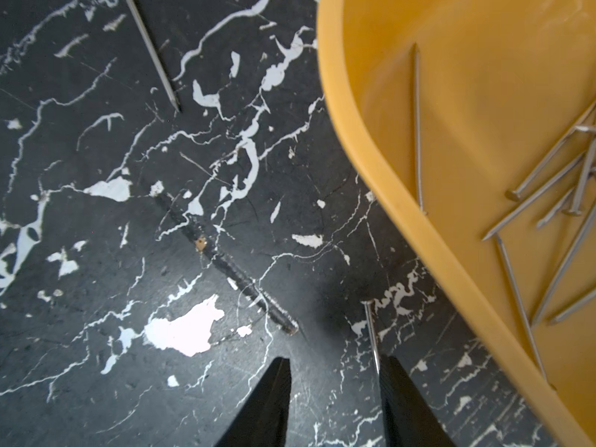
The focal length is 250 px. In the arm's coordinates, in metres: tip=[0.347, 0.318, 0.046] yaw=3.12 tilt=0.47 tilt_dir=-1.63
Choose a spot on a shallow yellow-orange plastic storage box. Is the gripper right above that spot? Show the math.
Shallow yellow-orange plastic storage box: pixel (513, 59)
Going straight down, the gripper lands at: (335, 334)
Offset right in the image ≈ 0.082 m
Offset up in the image ≈ 0.124 m
Image right, in the arm's axes = (cos(yaw), sin(yaw)) = (cos(3.12), sin(3.12)) = (-1.000, 0.022)
Image up, in the arm's axes = (-sin(yaw), cos(yaw)) = (-0.022, -1.000)
Move = offset right × image right + offset up × image up = 0.082 × (-1.000, 0.022) + 0.124 × (-0.022, -1.000) = (-0.085, -0.122) m
Target = tip + move = (0.347, 0.318) + (-0.085, -0.122) = (0.262, 0.196) m
Distance to move = √((-0.085)² + (-0.122)²) = 0.149 m
Lined up (within 0.02 m)? 0.149 ≥ 0.02, so no
